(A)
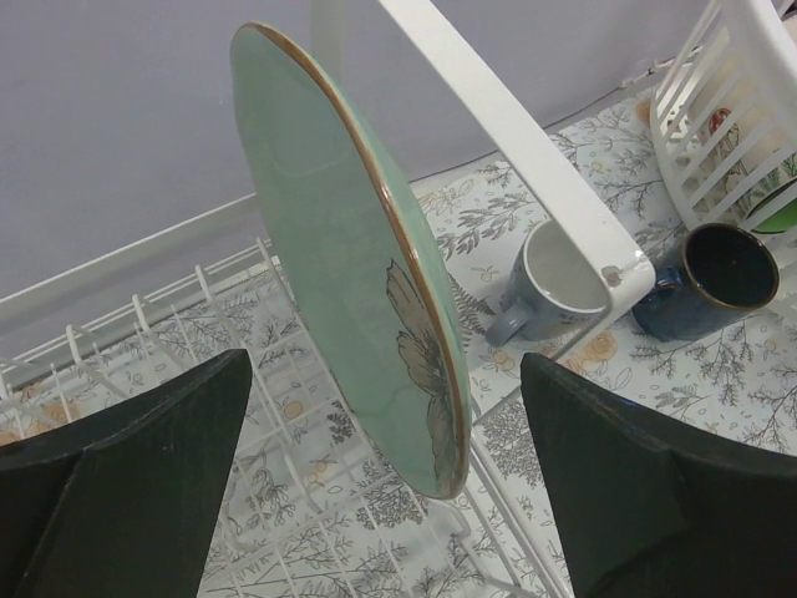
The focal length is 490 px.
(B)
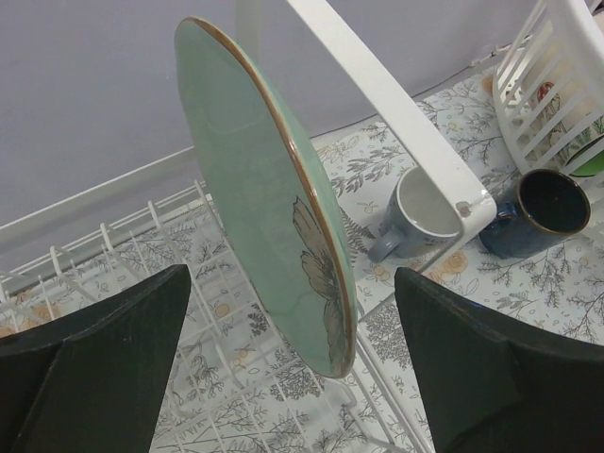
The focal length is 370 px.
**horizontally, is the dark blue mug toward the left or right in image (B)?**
right

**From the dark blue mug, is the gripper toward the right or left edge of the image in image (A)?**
left

